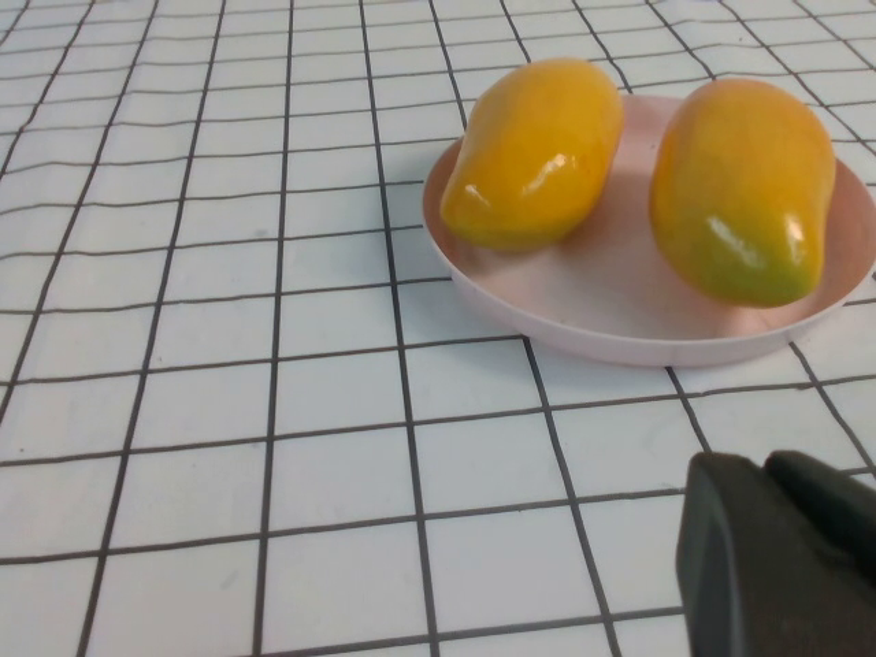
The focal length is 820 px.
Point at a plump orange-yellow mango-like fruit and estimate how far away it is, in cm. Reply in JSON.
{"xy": [542, 136], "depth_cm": 32.2}
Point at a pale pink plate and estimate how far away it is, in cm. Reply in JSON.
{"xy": [597, 294], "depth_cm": 33.1}
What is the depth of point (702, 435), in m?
0.28
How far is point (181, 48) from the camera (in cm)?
53.4
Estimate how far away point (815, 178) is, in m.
0.29
